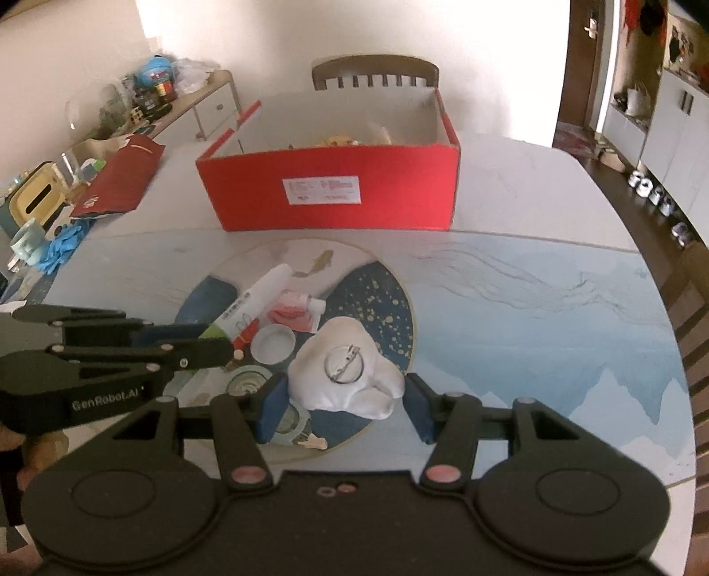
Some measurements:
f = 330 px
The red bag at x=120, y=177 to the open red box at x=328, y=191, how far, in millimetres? My estimate is 475 mm.
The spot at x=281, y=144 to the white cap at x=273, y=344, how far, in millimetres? My estimate is 367 mm.
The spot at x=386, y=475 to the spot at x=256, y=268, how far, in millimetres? My estimate is 314 mm.
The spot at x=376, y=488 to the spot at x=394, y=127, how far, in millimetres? My estimate is 491 mm.
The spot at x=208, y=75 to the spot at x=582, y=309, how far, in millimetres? My estimate is 1334 mm.
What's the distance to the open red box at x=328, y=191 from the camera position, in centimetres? Somewhere near 32.3 cm.
